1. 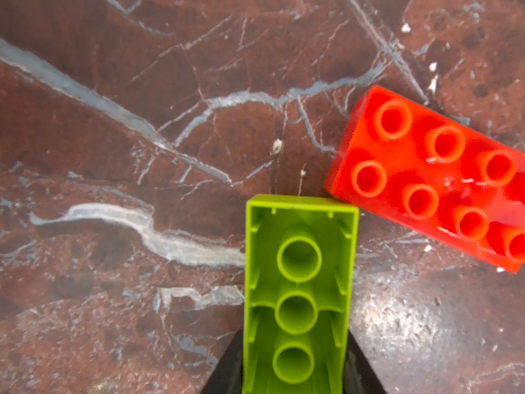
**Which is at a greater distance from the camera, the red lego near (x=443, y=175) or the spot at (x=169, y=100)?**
The spot at (x=169, y=100).

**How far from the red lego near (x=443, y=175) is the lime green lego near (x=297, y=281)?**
2.1 in.

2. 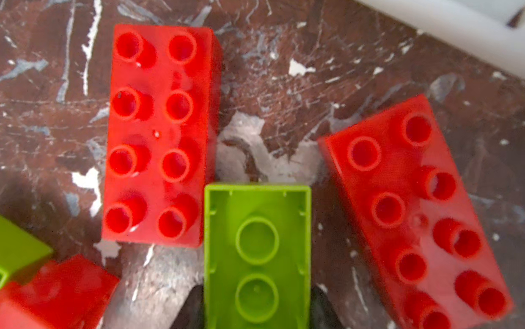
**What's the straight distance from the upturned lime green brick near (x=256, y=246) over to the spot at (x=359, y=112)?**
2.2 in.

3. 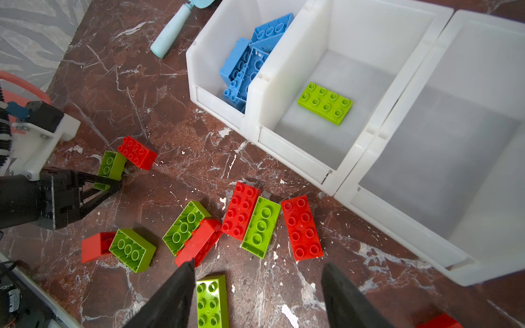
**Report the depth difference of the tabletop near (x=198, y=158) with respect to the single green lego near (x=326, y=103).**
2.2 in.

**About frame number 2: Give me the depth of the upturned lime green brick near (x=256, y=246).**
3.5 in.

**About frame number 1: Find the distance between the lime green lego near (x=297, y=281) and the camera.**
2.8 in.

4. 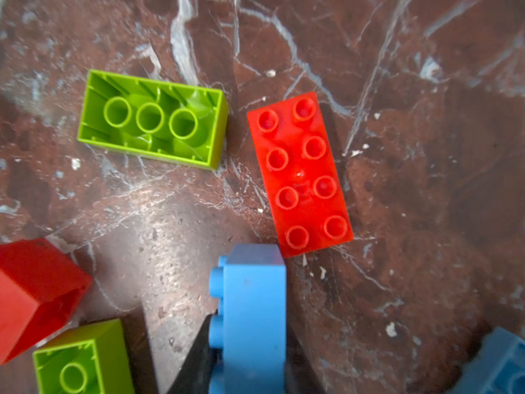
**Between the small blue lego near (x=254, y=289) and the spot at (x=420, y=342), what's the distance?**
4.1 in.

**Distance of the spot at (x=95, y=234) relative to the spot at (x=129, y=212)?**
0.9 in.

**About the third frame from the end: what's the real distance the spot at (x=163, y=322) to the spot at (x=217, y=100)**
3.1 in.

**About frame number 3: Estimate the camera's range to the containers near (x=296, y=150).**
8.1 in.

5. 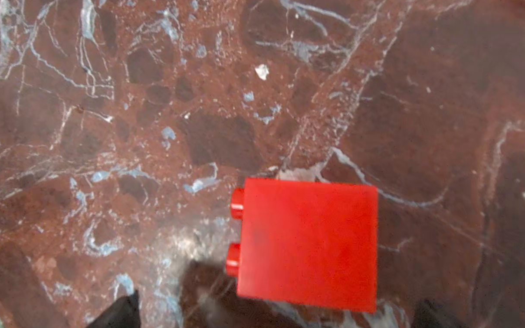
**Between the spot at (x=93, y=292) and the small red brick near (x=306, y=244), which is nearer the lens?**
The small red brick near (x=306, y=244).

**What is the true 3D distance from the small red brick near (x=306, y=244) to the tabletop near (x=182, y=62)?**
3.6 in.

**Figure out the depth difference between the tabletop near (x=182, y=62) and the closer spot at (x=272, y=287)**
1.8 in.

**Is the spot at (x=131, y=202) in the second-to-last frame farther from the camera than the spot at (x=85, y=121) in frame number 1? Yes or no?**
Yes.

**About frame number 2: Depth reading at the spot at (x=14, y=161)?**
4.3 in.

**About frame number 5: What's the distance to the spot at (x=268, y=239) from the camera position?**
3.4 in.

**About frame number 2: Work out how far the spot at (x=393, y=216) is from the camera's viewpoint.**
3.3 in.

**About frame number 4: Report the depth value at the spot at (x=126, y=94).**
4.3 in.

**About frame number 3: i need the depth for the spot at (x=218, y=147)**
11.4 in.

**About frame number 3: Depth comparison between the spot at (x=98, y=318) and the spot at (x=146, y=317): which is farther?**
The spot at (x=98, y=318).

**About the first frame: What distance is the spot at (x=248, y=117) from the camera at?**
3.6 in.

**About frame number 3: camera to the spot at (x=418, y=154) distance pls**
8.2 in.

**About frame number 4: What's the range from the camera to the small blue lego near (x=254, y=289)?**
2.6 in.

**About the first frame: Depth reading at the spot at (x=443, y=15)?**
3.1 in.

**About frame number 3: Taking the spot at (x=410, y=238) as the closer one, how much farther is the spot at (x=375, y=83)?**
2.9 in.

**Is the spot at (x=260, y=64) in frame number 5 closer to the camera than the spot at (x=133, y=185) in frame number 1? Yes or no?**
No.

